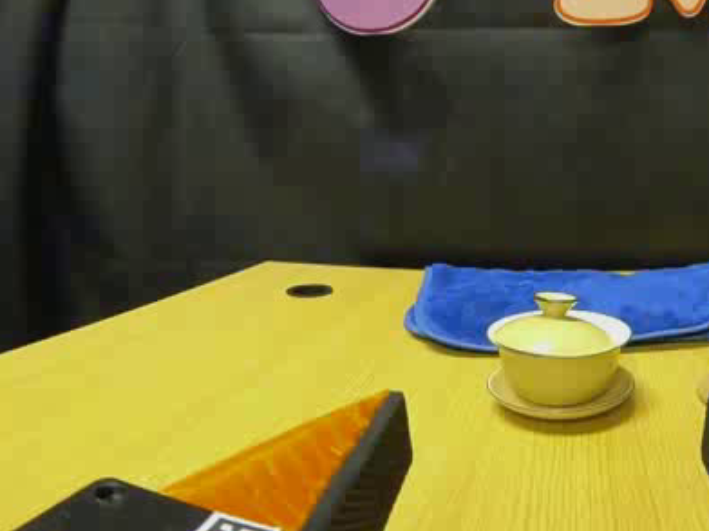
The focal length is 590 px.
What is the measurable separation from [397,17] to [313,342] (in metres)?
0.432

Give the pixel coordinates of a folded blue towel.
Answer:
(599, 300)

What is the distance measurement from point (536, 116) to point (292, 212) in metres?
0.364

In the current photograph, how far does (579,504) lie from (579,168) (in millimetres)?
506

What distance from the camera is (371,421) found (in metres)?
0.140

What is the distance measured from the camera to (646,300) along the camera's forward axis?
0.442m

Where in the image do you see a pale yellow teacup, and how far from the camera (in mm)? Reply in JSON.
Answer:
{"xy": [559, 363], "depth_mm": 296}

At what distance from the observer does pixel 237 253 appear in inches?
32.94

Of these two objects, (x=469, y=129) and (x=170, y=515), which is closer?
(x=170, y=515)

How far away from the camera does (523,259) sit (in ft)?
2.327

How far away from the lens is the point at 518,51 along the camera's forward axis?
24.05 inches

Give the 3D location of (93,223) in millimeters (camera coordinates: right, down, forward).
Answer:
(-370, -45, 752)

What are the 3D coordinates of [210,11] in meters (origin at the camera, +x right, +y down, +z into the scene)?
(-0.231, -0.384, 0.742)

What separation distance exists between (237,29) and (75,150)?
296mm

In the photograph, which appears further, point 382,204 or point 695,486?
point 382,204

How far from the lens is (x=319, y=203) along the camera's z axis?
786 mm

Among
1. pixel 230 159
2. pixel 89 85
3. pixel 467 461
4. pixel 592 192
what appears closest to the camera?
pixel 467 461

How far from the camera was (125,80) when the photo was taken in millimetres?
716

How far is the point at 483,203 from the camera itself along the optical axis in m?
0.700
